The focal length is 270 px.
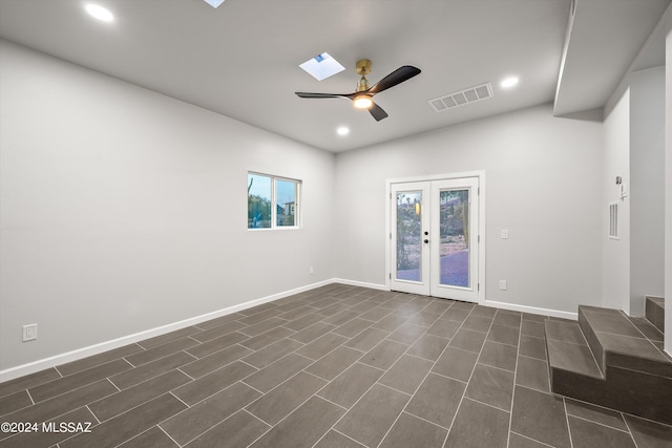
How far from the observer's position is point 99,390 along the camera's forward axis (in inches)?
81.7

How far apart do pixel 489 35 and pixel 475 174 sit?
222cm

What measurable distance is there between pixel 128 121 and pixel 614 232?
17.7 ft

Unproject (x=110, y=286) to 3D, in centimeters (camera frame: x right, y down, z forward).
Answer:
(-234, 65, 277)

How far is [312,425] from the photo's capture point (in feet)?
5.57

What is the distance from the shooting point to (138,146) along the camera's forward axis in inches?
117

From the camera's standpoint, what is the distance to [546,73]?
2828mm

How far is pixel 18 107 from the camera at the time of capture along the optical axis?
2289 millimetres

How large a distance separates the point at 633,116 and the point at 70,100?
208 inches

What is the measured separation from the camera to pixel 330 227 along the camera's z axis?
5770 mm

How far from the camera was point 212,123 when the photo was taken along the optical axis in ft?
12.1

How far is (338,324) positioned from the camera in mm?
3398

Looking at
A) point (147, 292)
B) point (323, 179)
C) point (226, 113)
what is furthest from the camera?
point (323, 179)

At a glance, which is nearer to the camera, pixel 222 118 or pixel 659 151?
pixel 659 151

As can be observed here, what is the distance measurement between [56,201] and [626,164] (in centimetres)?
536

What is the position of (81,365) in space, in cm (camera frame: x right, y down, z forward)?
(-233, 130, 245)

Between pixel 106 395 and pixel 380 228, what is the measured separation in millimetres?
4288

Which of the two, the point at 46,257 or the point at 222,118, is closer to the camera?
the point at 46,257

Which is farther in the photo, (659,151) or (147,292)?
(147,292)

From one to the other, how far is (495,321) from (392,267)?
196 centimetres

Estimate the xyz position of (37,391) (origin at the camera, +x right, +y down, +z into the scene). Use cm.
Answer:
(-231, 130, 207)

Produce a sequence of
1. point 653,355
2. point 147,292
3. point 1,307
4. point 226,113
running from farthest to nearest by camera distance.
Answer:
point 226,113 > point 147,292 > point 1,307 > point 653,355

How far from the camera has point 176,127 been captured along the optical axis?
10.9 feet
